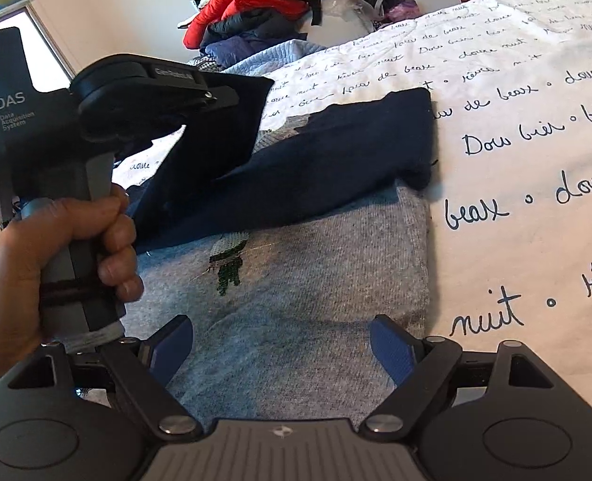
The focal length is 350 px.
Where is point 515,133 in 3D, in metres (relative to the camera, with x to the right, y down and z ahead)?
(0.159, -0.077, 0.211)

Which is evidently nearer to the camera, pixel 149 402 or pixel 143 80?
pixel 149 402

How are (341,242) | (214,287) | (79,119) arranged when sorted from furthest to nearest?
(214,287), (341,242), (79,119)

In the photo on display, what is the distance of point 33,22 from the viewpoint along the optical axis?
1.758 metres

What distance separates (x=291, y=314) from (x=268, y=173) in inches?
5.83

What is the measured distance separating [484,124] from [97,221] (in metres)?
0.270

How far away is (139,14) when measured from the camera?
87.28 inches

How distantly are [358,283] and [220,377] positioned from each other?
0.299 feet

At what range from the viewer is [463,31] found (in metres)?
0.403

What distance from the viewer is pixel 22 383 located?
6.1cm

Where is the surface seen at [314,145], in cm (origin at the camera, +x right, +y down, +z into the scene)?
(1.7, -8.4, 30.4)

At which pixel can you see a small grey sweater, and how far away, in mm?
[310, 300], 193 mm

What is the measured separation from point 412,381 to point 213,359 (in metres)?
0.146

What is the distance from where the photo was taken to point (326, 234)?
0.744 feet

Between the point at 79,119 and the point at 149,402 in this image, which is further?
the point at 79,119

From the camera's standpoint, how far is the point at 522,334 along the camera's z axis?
4.87 inches

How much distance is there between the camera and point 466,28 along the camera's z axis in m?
0.409

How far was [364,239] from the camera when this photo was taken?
0.207m
